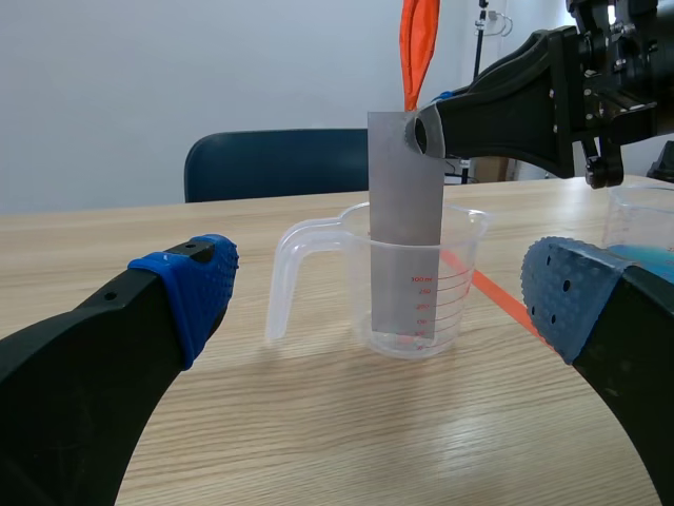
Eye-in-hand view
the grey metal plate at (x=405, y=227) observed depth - 0.239 m.
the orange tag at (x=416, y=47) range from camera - 0.224 m.
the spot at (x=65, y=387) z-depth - 0.065 m.
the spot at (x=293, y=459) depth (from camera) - 0.202 m.
